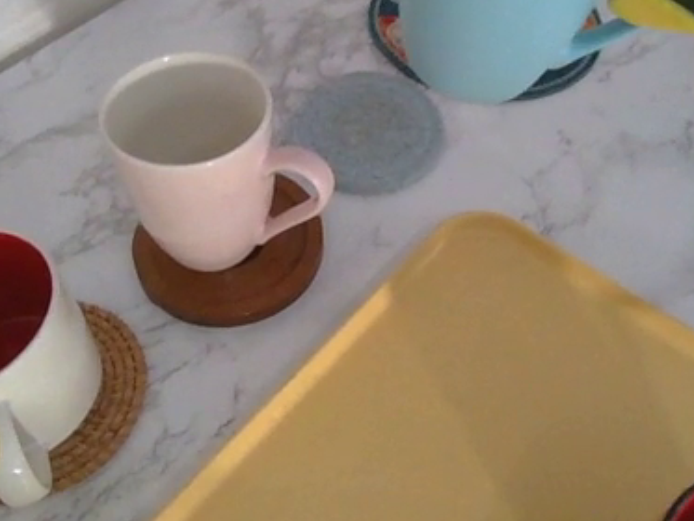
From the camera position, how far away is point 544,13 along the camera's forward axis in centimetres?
25.3

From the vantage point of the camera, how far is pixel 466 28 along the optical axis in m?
0.27

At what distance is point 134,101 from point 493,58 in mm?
182

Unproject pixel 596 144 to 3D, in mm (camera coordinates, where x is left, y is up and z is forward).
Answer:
(-167, 78, 481)

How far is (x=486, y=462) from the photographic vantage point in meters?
0.36

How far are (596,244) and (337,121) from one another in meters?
0.18

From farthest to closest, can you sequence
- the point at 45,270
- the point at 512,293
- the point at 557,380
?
1. the point at 512,293
2. the point at 557,380
3. the point at 45,270

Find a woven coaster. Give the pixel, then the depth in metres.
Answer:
(112, 393), 0.374 metres

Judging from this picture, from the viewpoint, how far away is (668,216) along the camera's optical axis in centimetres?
44.6

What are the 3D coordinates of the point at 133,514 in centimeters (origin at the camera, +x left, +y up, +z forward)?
(9.8, -11.6, 34.6)

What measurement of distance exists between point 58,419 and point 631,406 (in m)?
0.28

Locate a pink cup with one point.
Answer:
(196, 157)

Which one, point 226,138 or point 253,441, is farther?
point 226,138

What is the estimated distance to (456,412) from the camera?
37.1 cm

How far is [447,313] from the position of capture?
1.322 ft

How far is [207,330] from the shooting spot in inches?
15.75

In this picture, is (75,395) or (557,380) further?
(557,380)

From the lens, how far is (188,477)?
0.36m

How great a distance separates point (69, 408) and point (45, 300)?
60 millimetres

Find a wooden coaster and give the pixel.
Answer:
[252,287]
